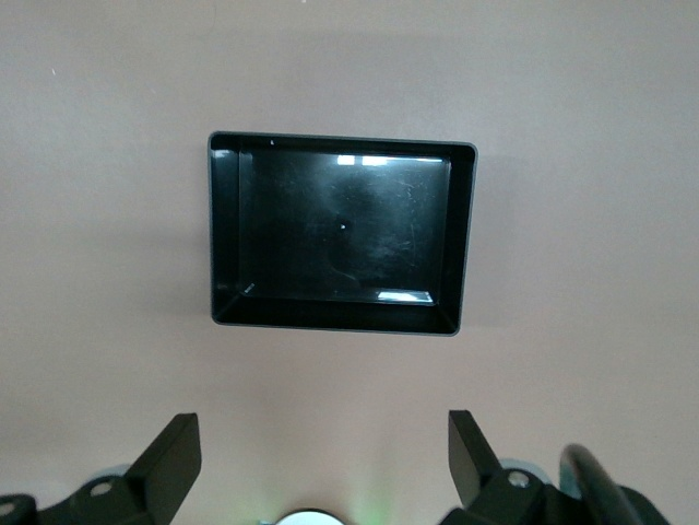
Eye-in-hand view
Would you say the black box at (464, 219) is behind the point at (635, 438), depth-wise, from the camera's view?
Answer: No
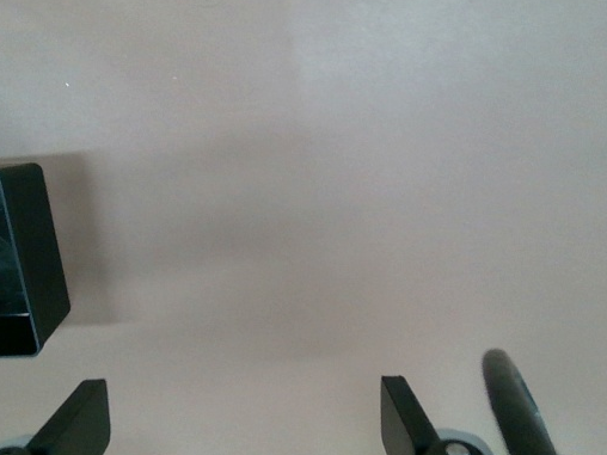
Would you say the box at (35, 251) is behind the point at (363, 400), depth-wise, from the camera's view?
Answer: No
